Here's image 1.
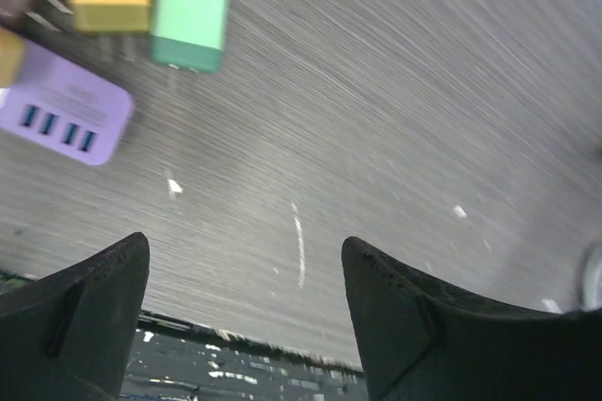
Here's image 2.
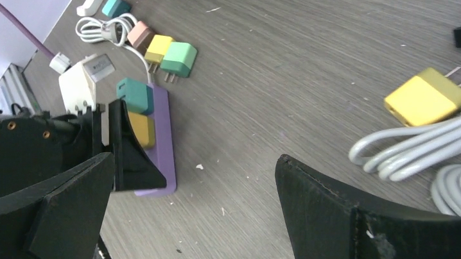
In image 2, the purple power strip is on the left.
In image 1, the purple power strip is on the left.
